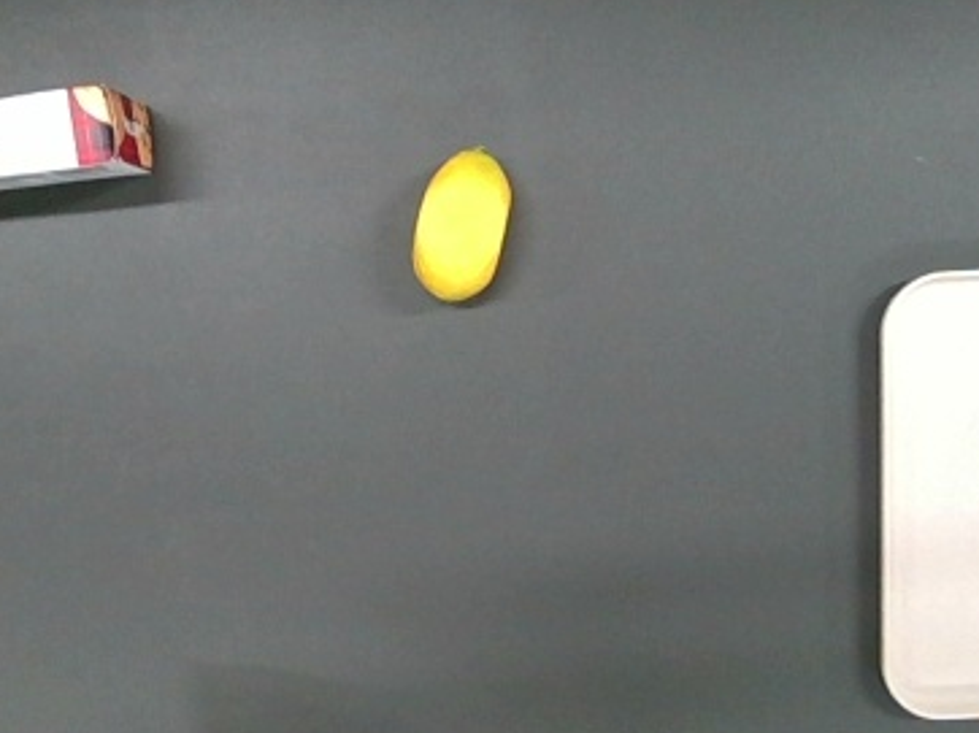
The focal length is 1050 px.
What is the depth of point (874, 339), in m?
0.611
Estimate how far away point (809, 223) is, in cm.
60.6
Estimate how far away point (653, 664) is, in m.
0.636
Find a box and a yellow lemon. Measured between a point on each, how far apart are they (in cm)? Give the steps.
Box: at (60, 136), depth ~ 53.2 cm
Yellow lemon: at (463, 212), depth ~ 57.0 cm
Offset in the image plane ~ 21.0 cm
Depth offset = 57.0 - 53.2 = 3.8 cm
Total distance = sqrt(offset in the image plane**2 + depth offset**2) = sqrt(21.0**2 + 3.8**2) = 21.3 cm
